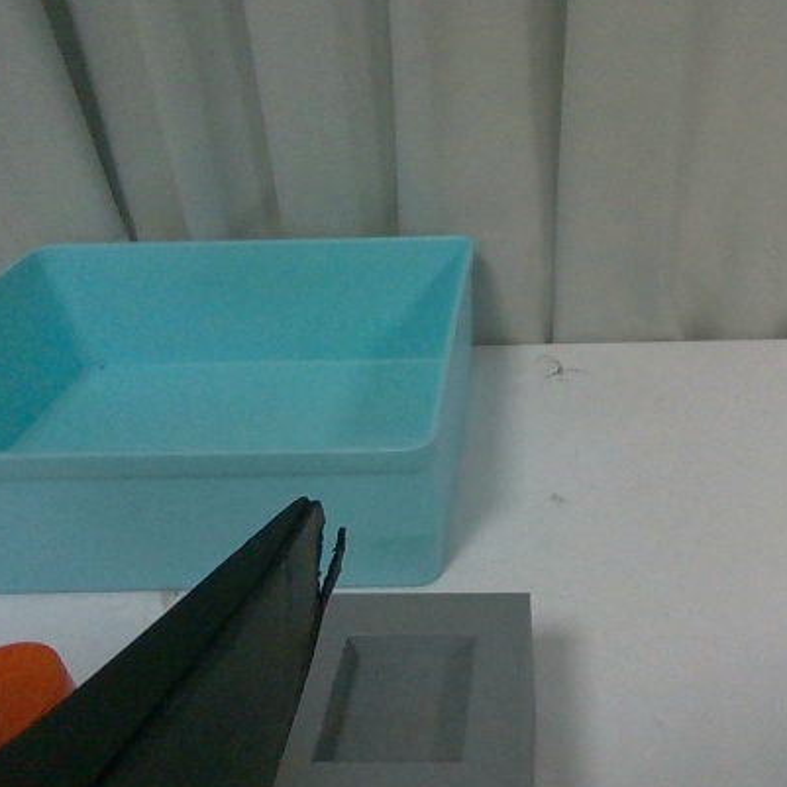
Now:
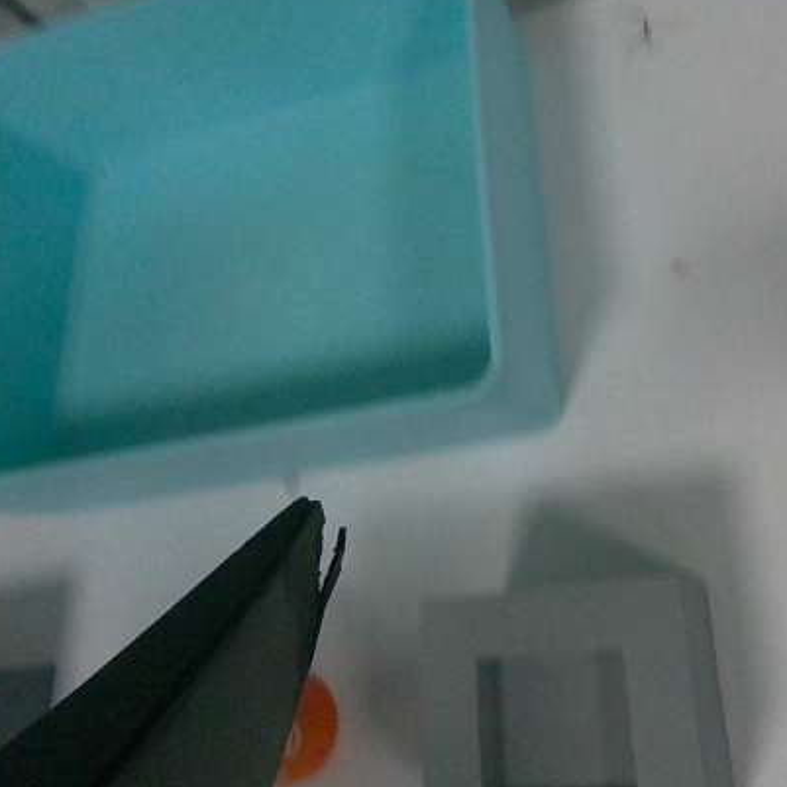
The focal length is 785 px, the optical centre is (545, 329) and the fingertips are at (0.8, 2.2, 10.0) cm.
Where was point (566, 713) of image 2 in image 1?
[410, 701]
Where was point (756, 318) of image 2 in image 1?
[609, 534]
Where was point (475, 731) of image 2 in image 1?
[325, 704]
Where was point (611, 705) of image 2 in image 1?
[452, 698]
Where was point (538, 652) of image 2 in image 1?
[405, 637]
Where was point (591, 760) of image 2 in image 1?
[423, 739]
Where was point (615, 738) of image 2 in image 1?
[449, 722]
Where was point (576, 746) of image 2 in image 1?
[411, 727]
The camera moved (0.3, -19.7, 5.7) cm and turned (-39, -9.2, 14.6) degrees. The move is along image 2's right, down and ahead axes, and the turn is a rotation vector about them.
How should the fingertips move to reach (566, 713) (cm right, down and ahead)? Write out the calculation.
Same point in image 1: (410, 701)
Lens distortion: small
Without the rotation = (410, 701) rotated by (39, 9.2, -14.6) degrees = (569, 146)
Parallax in y = 146 − 713 = -567 px
Pixels from centre = 146 − 329 = -183 px
Depth = (focal length × move down − pixels from centre × move ahead) / parallax = (785 × (-19.7) − (-183) × 5.7) / (-567) = (-15464.5 − (-1043.1)) / (-567) = -14421.4 / (-567) = 25.4 cm
Right of the camera = (x − centre x) × depth / focal length = (566 − 545) × 25.4 / 785 = 0.7 cm
Down from the camera = (y − centre y) × depth / focal length = (713 − 329) × 25.4 / 785 = 12.4 cm
From the fingertips = (right, down, depth) − fingertips = (0.7, 12.4, 25.4) − (0.8, 2.2, 10.0) = (-0.1, 10.2, 15.4) cm
Between the fingers? no
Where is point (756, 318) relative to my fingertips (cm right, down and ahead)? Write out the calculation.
Same point in image 1: (609, 534)
Lens distortion: small
Without the rotation = (609, 534) rotated by (39, 9.2, -14.6) degrees = (732, -69)
Parallax in y = -69 − 318 = -387 px
Pixels from centre = -69 − 329 = -398 px
Depth = (focal length × move down − pixels from centre × move ahead) / parallax = (785 × (-19.7) − (-398) × 5.7) / (-387) = (-15464.5 − (-2268.6)) / (-387) = -13195.9 / (-387) = 34.1 cm
Right of the camera = (x − centre x) × depth / focal length = (756 − 545) × 34.1 / 785 = 9.2 cm
Down from the camera = (y − centre y) × depth / focal length = (318 − 329) × 34.1 / 785 = -0.5 cm
From the fingertips = (right, down, depth) − fingertips = (9.2, -0.5, 34.1) − (0.8, 2.2, 10.0) = (8.4, -2.7, 24.1) cm
Between the fingers? no
